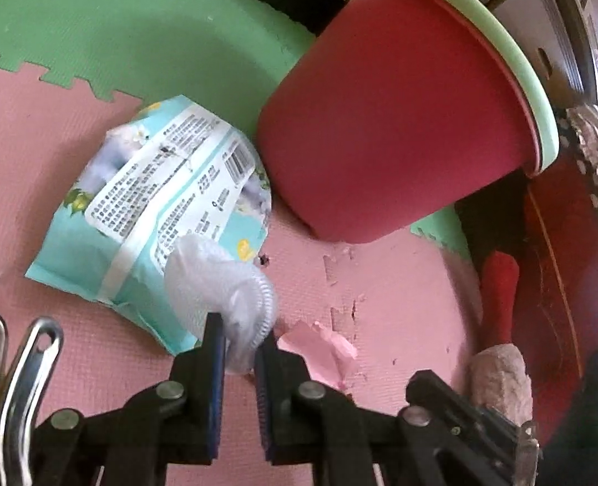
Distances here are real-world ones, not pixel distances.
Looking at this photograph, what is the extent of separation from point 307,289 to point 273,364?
0.737 ft

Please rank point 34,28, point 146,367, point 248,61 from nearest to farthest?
point 146,367 → point 34,28 → point 248,61

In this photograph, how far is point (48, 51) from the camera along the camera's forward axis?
0.720 ft

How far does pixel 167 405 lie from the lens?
6.9cm

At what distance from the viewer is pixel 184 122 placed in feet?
0.75

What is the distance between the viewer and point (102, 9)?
0.29m

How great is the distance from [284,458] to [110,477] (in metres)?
0.04

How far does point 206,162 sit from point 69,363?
164 mm

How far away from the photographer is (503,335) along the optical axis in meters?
0.54

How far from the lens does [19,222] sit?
16.1 centimetres

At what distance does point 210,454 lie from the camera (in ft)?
0.21

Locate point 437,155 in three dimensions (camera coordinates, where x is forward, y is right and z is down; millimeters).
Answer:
(242, 110, -66)

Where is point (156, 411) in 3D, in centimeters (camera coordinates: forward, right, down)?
(6.6, -3.1, 3.9)

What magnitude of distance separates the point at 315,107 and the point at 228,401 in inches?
9.53

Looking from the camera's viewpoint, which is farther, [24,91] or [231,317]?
[24,91]

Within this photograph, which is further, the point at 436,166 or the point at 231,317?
the point at 436,166

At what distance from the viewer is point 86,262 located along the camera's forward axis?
155 millimetres

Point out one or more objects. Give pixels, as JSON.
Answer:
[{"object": "crumpled clear plastic bag", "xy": [217, 287]}]
